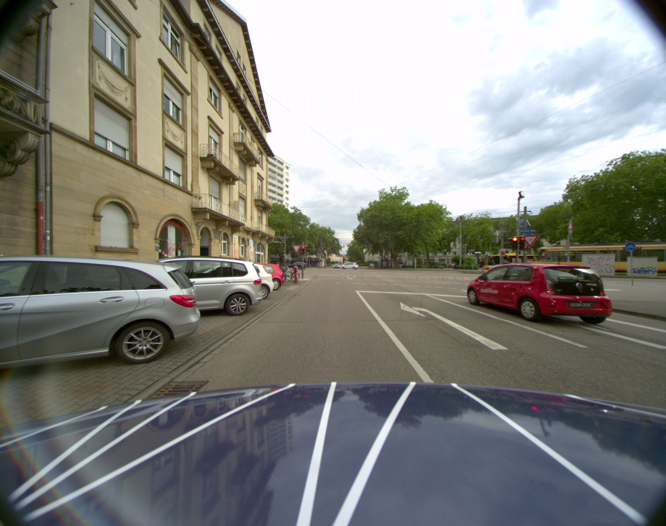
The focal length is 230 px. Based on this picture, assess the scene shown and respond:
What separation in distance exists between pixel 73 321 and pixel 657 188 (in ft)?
208

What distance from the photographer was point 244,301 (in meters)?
6.87

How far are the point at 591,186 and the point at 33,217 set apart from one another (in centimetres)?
6585

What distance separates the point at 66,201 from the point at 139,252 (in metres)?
3.22

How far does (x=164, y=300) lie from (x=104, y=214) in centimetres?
872

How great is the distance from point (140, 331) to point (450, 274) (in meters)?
28.1

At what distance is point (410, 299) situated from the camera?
9.77 meters

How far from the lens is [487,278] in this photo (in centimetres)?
758

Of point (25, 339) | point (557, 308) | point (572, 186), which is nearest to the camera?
point (25, 339)

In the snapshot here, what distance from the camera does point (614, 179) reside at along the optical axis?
3799 centimetres

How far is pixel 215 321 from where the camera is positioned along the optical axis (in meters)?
6.44

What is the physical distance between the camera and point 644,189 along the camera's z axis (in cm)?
3591

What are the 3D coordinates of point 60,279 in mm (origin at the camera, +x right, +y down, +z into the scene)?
(-3652, 189, 3121)

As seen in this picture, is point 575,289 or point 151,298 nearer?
point 151,298

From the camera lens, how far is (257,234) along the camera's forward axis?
24.6 m

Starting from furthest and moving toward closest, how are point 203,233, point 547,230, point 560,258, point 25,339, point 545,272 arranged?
point 547,230
point 560,258
point 203,233
point 545,272
point 25,339

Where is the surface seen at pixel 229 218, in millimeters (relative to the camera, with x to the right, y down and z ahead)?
(-7684, -3432, 17213)

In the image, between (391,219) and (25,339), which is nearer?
(25,339)

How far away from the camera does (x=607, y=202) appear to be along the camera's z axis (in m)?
44.8

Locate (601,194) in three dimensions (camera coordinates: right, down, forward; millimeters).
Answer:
(46267, -12381, 40523)

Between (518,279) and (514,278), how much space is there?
13 cm

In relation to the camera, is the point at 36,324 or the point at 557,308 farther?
the point at 557,308

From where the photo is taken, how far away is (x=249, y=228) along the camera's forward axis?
2226cm
